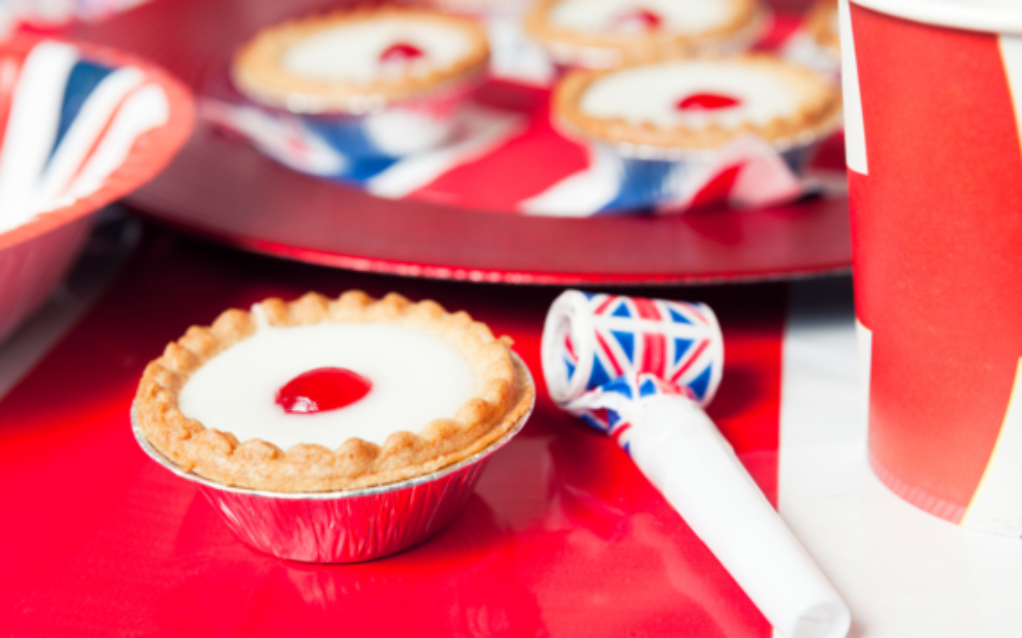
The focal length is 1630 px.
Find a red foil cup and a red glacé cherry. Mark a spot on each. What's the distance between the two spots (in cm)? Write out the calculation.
Red foil cup: pixel (343, 509), depth ~ 27.2 cm
Red glacé cherry: pixel (321, 391), depth ~ 28.8 cm
Difference across the image ~ 2.0 cm
Depth difference = 28.8 - 27.2 = 1.6 cm
Distance = sqrt(difference across the image**2 + depth difference**2) = sqrt(2.0**2 + 1.6**2) = 2.6 cm
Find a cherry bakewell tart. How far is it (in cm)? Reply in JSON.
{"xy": [330, 393], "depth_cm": 28.8}
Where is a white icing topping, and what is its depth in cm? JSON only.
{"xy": [350, 346], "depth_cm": 30.7}
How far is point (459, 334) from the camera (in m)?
0.309
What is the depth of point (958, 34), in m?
0.256
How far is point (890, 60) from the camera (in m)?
0.268
